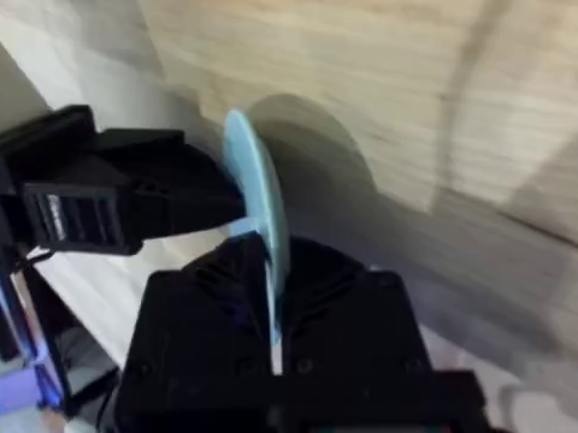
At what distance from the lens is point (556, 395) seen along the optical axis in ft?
0.557

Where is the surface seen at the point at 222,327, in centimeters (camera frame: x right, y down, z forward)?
(-2.2, 3.7, 14.6)

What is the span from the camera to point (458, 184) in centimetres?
16.4

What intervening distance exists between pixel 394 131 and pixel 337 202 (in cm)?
4.8

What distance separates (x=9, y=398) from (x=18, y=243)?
2347 millimetres

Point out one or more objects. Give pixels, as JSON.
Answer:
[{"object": "plate", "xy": [257, 205]}]

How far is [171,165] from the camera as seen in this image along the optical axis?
245mm

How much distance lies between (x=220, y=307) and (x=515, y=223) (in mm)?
106

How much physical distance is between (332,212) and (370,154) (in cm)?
3.9

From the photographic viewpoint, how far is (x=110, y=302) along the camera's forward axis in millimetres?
537

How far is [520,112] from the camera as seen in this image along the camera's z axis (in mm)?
141

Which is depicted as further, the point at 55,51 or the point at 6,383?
the point at 6,383

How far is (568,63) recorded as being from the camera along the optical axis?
12.7 cm

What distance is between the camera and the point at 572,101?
0.130 m

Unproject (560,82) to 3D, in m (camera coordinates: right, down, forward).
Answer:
(0.079, -0.039, 0.130)

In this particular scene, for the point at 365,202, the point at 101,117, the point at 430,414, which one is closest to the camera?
the point at 430,414

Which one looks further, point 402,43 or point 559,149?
point 402,43

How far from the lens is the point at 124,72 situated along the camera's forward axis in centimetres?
30.1
